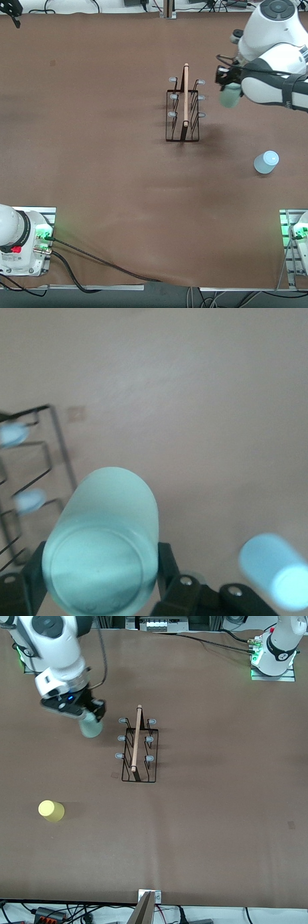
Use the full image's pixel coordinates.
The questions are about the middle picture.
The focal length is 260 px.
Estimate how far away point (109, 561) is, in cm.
11.5
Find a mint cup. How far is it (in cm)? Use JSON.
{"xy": [102, 557], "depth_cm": 11.5}
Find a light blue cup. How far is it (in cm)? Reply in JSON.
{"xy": [280, 580], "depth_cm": 31.1}
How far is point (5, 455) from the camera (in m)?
0.40
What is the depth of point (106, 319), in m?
0.38
